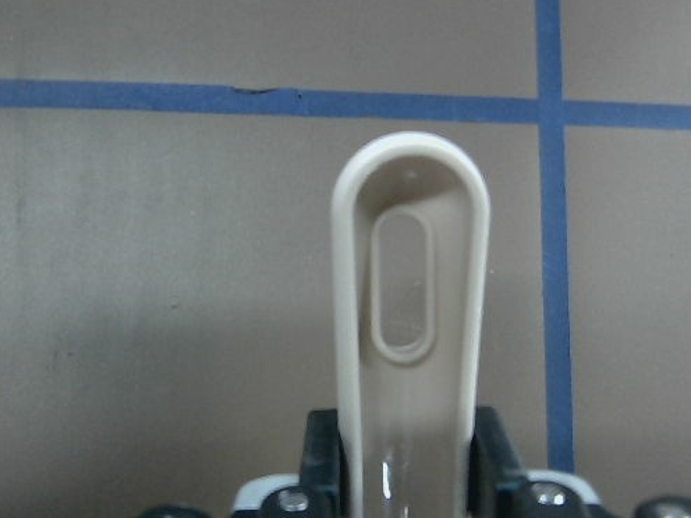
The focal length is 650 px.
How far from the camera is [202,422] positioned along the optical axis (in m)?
0.221

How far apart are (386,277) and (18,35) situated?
0.503 ft

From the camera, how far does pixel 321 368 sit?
8.91 inches

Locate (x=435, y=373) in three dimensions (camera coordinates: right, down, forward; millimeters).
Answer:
(21, 26, 148)

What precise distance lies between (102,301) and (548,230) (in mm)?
160

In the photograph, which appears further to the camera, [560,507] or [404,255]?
[404,255]

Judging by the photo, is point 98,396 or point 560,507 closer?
point 560,507

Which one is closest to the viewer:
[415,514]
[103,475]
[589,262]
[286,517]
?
[286,517]

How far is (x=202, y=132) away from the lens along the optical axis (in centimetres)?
23.2

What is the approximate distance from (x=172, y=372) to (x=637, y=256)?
6.83 inches

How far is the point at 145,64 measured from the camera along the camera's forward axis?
23.3 centimetres

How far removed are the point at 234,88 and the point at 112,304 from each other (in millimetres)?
87

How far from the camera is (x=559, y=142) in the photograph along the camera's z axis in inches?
9.56

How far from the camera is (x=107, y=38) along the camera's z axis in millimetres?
233

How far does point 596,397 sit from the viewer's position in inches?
9.19

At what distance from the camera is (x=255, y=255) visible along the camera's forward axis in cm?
22.9

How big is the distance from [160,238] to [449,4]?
0.447 feet

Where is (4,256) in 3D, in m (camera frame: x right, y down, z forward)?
(-0.115, -0.001, 0.222)

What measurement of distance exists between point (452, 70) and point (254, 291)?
0.109m

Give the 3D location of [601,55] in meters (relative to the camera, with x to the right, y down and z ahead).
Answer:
(0.097, -0.078, 0.248)

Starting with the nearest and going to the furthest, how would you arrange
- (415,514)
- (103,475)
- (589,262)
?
(415,514)
(103,475)
(589,262)

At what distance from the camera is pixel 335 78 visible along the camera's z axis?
0.782 ft

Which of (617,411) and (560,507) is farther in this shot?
(617,411)
